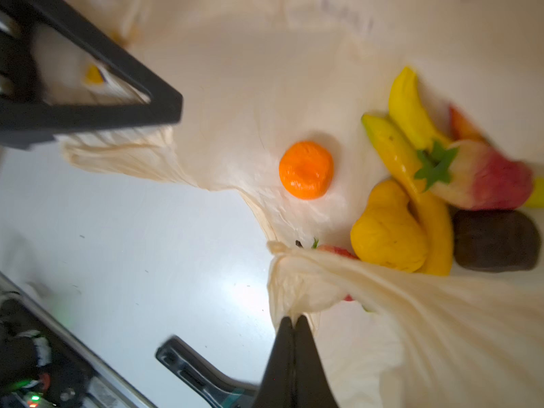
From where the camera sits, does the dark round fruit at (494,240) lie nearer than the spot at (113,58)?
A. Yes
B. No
B
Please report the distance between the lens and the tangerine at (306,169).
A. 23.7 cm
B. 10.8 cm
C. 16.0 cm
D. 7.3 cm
A
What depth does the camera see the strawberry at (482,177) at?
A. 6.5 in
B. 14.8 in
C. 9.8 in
A
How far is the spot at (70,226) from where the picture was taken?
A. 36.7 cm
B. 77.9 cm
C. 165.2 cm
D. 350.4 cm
A
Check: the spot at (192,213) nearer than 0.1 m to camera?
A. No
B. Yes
A
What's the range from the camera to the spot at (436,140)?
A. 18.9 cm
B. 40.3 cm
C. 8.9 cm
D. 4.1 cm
A
